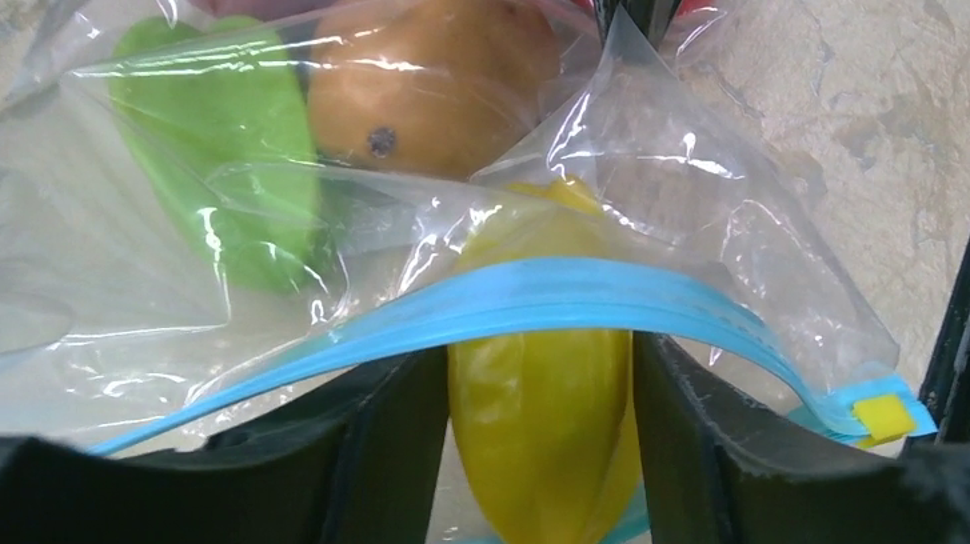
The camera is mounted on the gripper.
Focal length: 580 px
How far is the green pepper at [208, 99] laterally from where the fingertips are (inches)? My estimate is 3.3in left.
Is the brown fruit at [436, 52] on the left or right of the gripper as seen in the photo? Left, I think.
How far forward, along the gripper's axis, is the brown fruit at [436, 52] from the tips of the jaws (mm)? 54mm or so.
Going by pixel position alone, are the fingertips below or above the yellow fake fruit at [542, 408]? The fingertips appear above the yellow fake fruit at [542, 408] in the image.
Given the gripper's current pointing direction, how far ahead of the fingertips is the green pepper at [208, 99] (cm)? 4.0cm.
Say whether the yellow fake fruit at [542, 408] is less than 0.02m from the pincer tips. Nope
